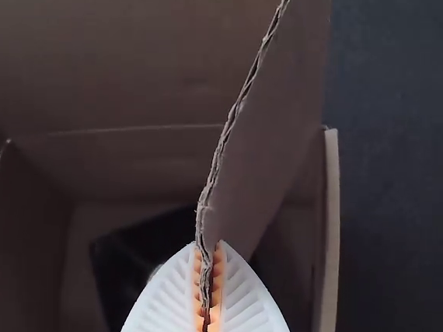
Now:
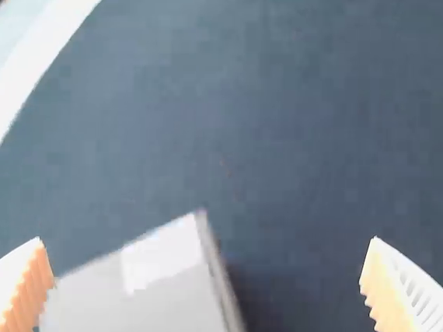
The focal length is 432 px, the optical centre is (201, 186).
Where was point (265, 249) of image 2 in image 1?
[347, 182]
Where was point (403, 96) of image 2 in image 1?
out of view
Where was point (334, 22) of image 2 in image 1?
out of view
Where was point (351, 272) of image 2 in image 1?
out of view
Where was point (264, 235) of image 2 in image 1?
[347, 156]
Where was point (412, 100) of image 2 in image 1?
out of view
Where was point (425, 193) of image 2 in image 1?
out of view
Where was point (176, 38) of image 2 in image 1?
out of view
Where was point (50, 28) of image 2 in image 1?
out of view
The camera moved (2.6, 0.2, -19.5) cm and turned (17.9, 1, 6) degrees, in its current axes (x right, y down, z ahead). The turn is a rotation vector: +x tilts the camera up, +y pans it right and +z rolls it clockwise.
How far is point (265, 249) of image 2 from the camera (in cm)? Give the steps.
Match in image 1: (347, 182)
Lens distortion: too large to triangulate
Estimated depth ≈ 45.2 cm
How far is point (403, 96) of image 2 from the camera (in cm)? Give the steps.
Match in image 1: out of view, so can't triangulate
Estimated depth ≈ 51.7 cm
